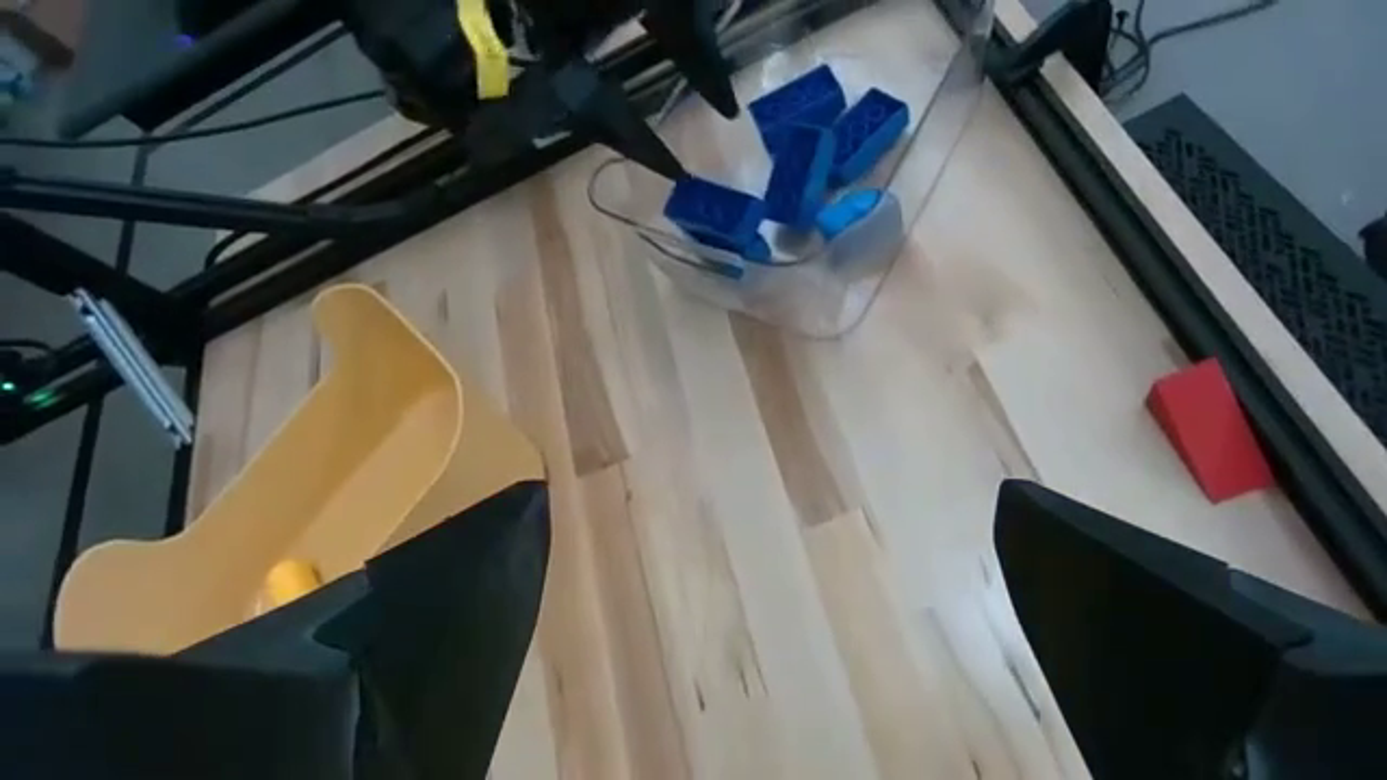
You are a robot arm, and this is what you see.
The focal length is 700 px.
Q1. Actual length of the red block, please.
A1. 6.6 centimetres.

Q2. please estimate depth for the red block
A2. 33.6 centimetres.

